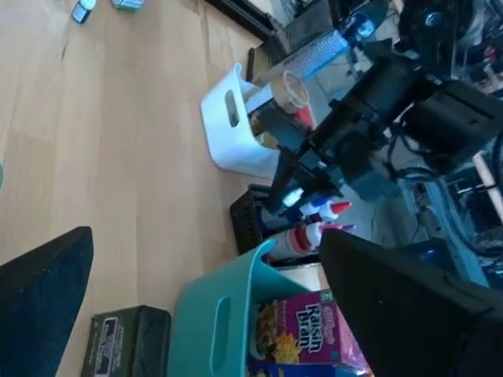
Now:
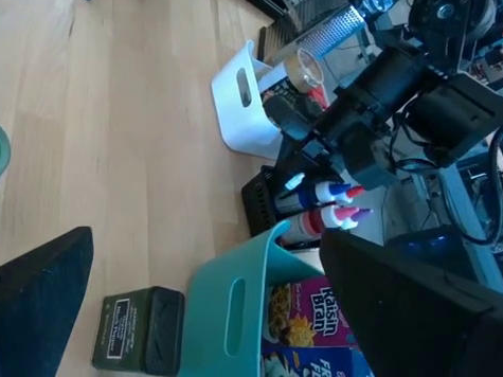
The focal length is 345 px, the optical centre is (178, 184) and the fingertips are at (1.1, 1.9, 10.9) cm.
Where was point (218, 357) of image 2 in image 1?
[204, 373]
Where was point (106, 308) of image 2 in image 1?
[94, 326]
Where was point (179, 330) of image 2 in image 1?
[165, 349]
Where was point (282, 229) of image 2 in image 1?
[268, 247]
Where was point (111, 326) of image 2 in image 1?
[99, 345]
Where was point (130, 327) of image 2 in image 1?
[117, 346]
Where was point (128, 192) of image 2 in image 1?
[118, 211]
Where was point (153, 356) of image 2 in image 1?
[139, 375]
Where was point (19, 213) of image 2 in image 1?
[9, 233]
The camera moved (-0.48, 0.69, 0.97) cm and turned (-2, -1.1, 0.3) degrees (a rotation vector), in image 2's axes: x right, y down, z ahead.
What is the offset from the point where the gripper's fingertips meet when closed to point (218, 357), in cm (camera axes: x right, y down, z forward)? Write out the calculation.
In image 1: (204, 373)
Lens distortion: small
Without the rotation = (204, 373) rotated by (2, 1.1, -0.3) degrees = (211, 358)
Disparity in x = 211 - 218 = -7 px, too small to triangulate
Depth by eye ≈ 27.0 cm
Right of the camera = (x - centre x) · depth / focal length = (218 - 178) · 27.0 / 345 = 3.1 cm
Down from the camera = (y - centre y) · depth / focal length = (357 - 184) · 27.0 / 345 = 13.5 cm
Offset = (right, down, depth) - fingertips = (3.1, 13.5, 27.0) - (1.1, 1.9, 10.9) = (2.0, 11.6, 16.1) cm
Would the fingertips close on that exact spot? no
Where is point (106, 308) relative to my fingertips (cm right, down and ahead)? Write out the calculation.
In image 1: (94, 326)
Lens distortion: small
Without the rotation = (94, 326) rotated by (2, 1.1, -0.3) degrees = (103, 312)
Disparity in y = 312 - 308 = 4 px, too small to triangulate
Depth by eye ≈ 29.3 cm
Right of the camera = (x - centre x) · depth / focal length = (106 - 178) · 29.3 / 345 = -6.1 cm
Down from the camera = (y - centre y) · depth / focal length = (308 - 184) · 29.3 / 345 = 10.5 cm
Offset = (right, down, depth) - fingertips = (-6.1, 10.5, 29.3) - (1.1, 1.9, 10.9) = (-7.2, 8.6, 18.4) cm
Would the fingertips close on that exact spot? no
